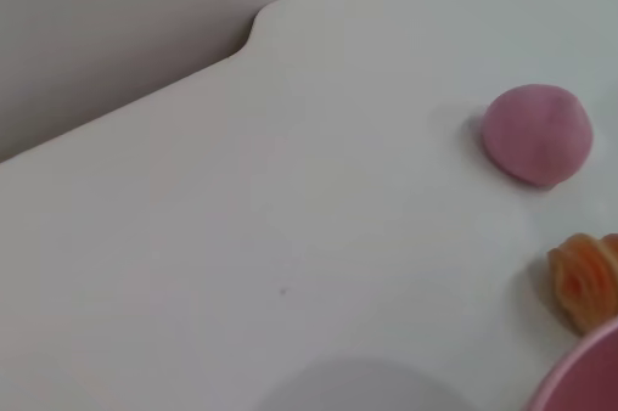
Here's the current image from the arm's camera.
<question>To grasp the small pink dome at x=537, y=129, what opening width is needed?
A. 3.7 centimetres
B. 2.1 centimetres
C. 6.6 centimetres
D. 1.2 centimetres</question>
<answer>C</answer>
